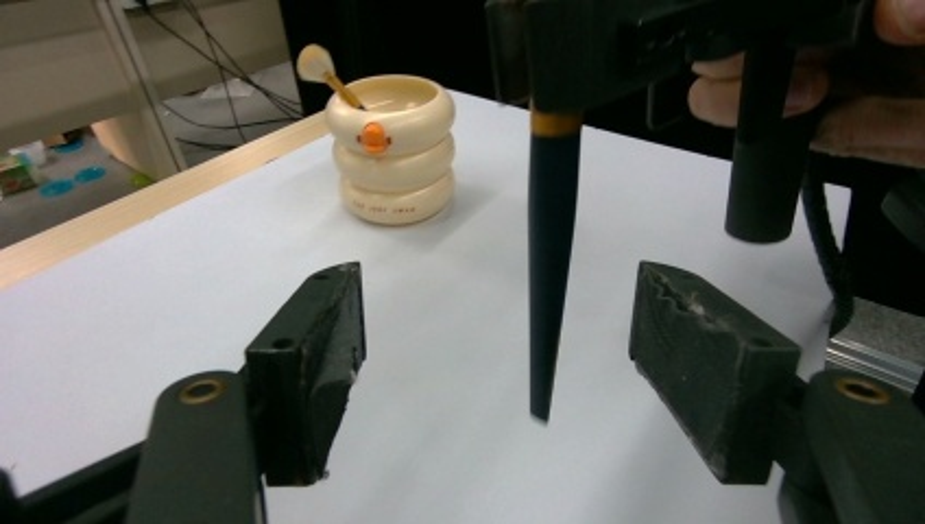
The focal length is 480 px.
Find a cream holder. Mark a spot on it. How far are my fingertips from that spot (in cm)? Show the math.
Where the fingertips would meet: at (502, 293), depth ≈ 11.4 cm
Cream holder: at (393, 151), depth ≈ 35.8 cm
Ahead = object depth - fingertip depth = 35.8 - 11.4 = 24.4 cm
Right of the fingertips ≈ -6.2 cm
Down from the fingertips ≈ -9.1 cm
Straight-line distance = √(ahead² + right² + down²) = √(24.4² + (-6.2)² + (-9.1)²) = 26.8 cm
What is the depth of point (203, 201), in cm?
44.1
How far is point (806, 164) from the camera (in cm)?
18.5
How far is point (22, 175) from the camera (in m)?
1.771
